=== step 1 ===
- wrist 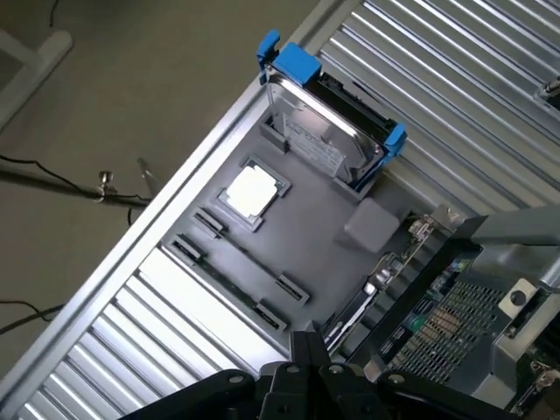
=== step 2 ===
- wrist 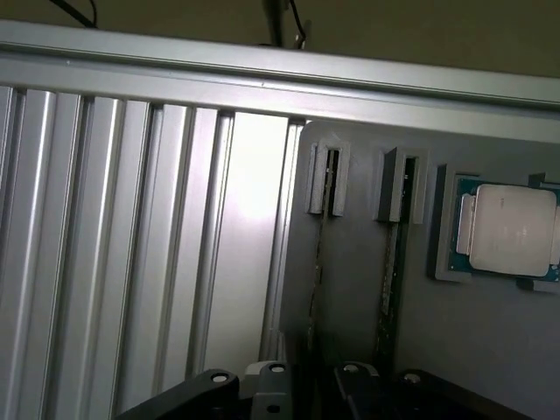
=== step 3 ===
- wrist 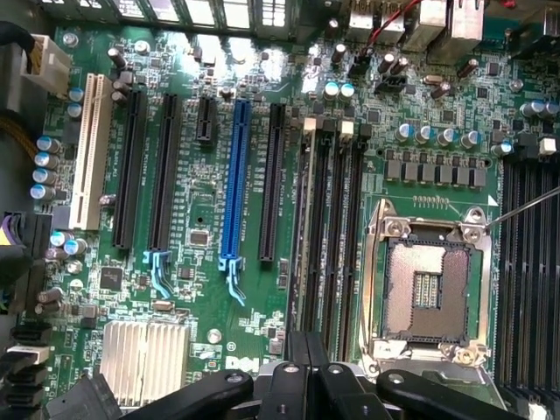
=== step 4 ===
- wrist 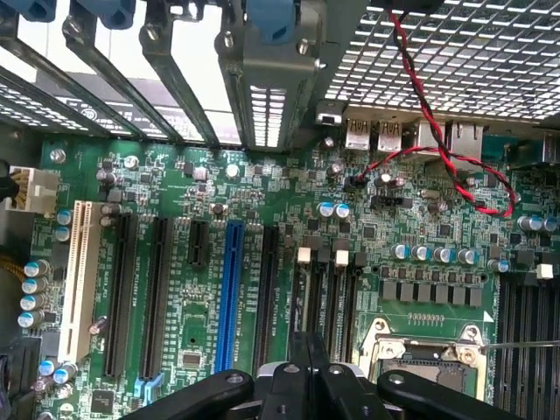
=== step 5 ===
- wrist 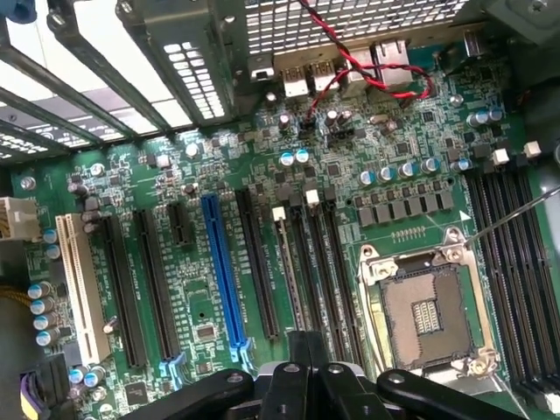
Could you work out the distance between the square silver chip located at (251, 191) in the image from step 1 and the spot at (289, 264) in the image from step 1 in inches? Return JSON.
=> {"answer_in": 3.4}
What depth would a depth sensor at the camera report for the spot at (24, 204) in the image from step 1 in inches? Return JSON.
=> {"answer_in": 48.4}
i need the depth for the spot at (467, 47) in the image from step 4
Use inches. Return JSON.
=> {"answer_in": 4.4}
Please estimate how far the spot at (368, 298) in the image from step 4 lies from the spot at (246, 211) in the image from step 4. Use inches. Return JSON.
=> {"answer_in": 3.5}
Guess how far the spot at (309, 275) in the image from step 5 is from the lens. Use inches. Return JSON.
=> {"answer_in": 8.1}
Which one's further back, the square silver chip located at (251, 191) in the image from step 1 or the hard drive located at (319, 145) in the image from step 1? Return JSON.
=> {"answer": "square silver chip"}
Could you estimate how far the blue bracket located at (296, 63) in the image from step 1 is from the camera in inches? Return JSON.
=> {"answer_in": 8.8}
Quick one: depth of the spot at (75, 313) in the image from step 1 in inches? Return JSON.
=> {"answer_in": 14.7}
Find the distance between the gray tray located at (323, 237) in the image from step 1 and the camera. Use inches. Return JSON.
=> {"answer_in": 14.2}
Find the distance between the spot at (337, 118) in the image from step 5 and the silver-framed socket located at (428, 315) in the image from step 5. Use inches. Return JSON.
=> {"answer_in": 5.3}
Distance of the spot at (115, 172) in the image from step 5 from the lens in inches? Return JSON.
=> {"answer_in": 8.3}
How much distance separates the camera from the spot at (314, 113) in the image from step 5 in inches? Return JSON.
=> {"answer_in": 8.5}
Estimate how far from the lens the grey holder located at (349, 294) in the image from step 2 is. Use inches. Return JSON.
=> {"answer_in": 7.0}
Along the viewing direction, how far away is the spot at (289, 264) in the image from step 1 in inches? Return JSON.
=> {"answer_in": 14.2}
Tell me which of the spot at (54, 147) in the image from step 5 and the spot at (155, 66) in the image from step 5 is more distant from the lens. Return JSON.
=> {"answer": "spot at (54, 147) in the image from step 5"}
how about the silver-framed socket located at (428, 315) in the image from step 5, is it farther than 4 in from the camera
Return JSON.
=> {"answer": true}
